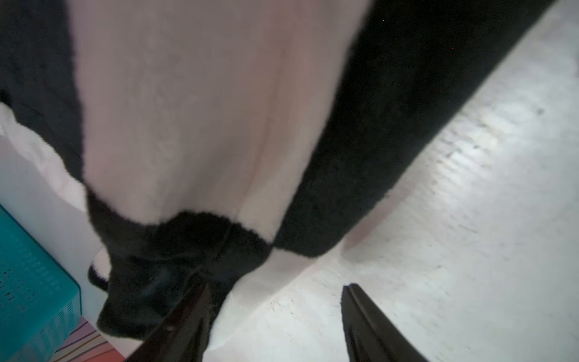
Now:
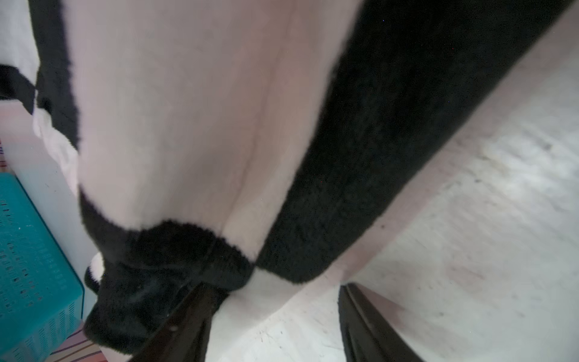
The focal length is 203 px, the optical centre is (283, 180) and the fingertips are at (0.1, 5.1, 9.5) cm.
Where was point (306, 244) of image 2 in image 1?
[323, 221]
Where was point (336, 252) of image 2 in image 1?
[350, 225]
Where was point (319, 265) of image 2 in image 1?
[334, 239]
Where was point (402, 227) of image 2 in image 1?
[405, 194]
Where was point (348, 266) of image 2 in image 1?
[354, 234]
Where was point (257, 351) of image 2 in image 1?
[269, 319]
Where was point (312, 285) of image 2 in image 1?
[325, 256]
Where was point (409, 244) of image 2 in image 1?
[411, 209]
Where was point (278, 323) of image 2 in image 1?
[289, 292]
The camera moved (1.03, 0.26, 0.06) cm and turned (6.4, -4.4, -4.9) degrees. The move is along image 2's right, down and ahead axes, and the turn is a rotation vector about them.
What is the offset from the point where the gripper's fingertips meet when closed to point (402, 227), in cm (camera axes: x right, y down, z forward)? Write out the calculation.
Match in image 1: (405, 194)
Lens distortion: small
Without the rotation = (405, 194) rotated by (-6.4, 4.4, 4.9) degrees = (427, 230)
Disparity in x = 427 − 402 = 25 px
Pixels from centre = 427 − 283 = 144 px
Depth = (focal length × move right − pixels from centre × move ahead) ÷ disparity = (203 × 1.03 − 144 × 0.06) ÷ 25 = (209.09 − 8.64) ÷ 25 = 200.45 ÷ 25 = 8.0 cm
Right of the camera ≈ 4.7 cm
Down from the camera ≈ 1.7 cm
Offset = (right, down, depth) − fingertips = (4.7, 1.7, 8.0) − (0.1, 5.1, 9.5) = (4.6, -3.4, -1.5) cm
If I closed now, would that point be between the fingertips? no
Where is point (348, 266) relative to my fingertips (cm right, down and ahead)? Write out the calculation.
Match in image 1: (354, 234)
Lens distortion: small
Without the rotation = (354, 234) rotated by (-6.4, 4.4, 4.9) degrees = (369, 268)
Disparity in x = 369 − 348 = 21 px
Pixels from centre = 369 − 283 = 86 px
Depth = (focal length × move right − pixels from centre × move ahead) ÷ disparity = (203 × 1.03 − 86 × 0.06) ÷ 21 = (209.09 − 5.16) ÷ 21 = 203.93 ÷ 21 = 9.7 cm
Right of the camera ≈ 3.1 cm
Down from the camera ≈ 3.8 cm
Offset = (right, down, depth) − fingertips = (3.1, 3.8, 9.7) − (0.1, 5.1, 9.5) = (3.0, -1.3, 0.2) cm
If I closed now, would that point be between the fingertips? maybe
